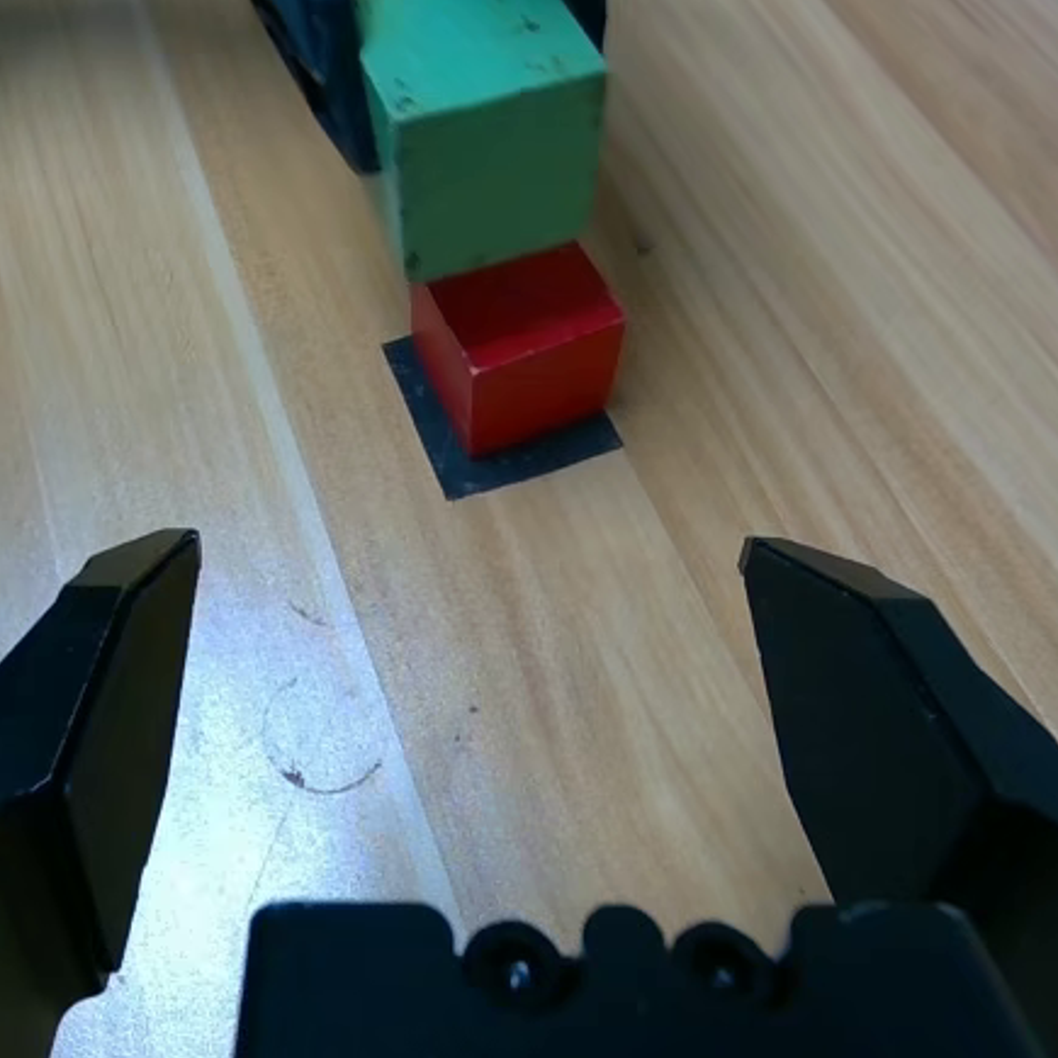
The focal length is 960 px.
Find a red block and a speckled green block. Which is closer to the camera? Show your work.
Red block: at (519, 336), depth ≈ 22.8 cm
Speckled green block: at (482, 69), depth ≈ 17.6 cm
Compare the depths: 17.6 < 22.8
Closer: speckled green block
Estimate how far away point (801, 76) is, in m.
0.31
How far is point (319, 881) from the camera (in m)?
0.21
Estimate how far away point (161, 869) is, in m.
0.21
